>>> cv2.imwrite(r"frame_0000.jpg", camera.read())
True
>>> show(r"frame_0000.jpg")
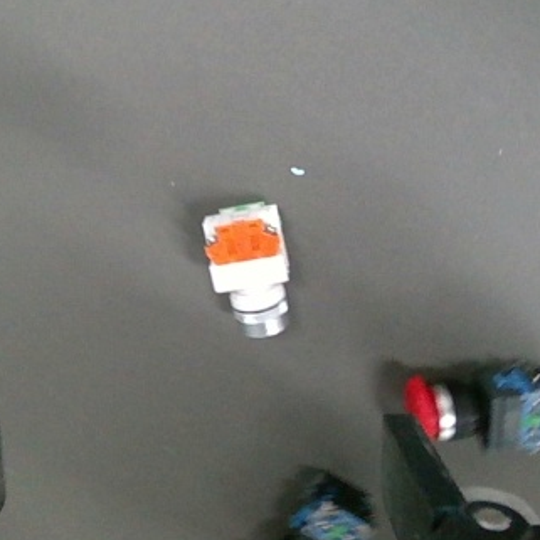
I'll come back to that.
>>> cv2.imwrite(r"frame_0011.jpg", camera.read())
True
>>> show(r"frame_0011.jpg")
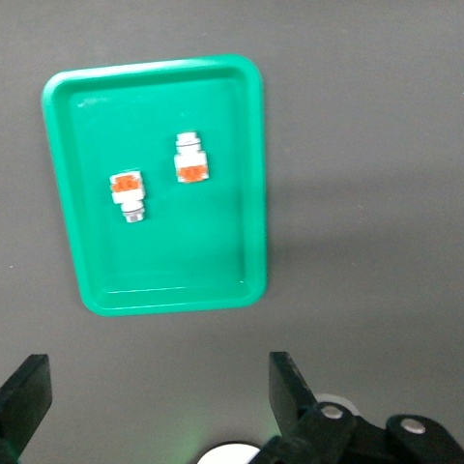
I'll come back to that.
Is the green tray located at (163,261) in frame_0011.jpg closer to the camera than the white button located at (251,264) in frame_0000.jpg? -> No
